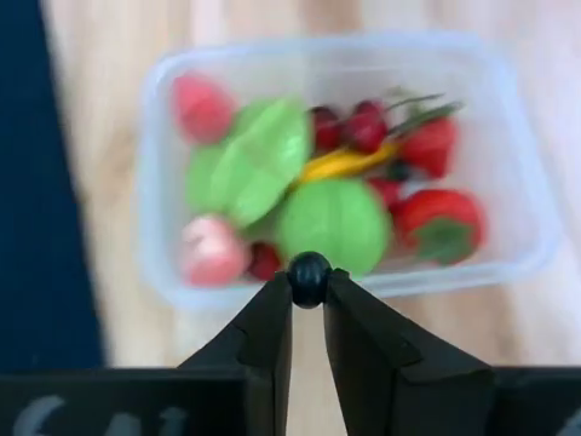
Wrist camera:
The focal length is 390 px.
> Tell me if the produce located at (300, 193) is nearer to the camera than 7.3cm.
No
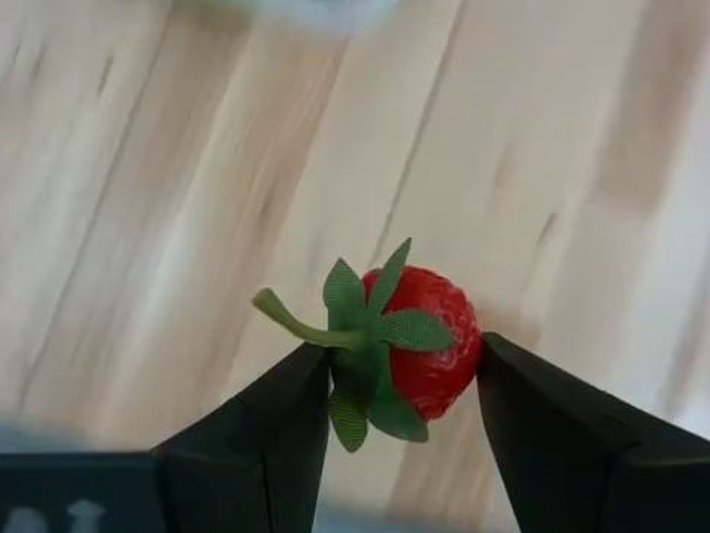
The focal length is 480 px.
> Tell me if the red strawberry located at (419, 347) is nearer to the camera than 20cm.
Yes
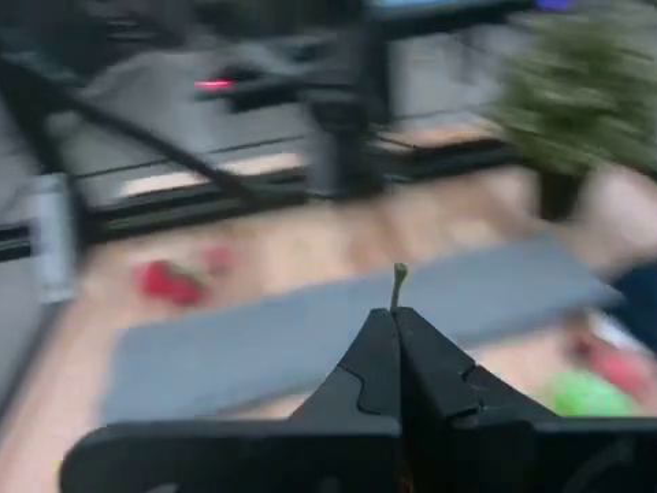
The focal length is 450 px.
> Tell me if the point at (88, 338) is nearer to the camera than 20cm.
No
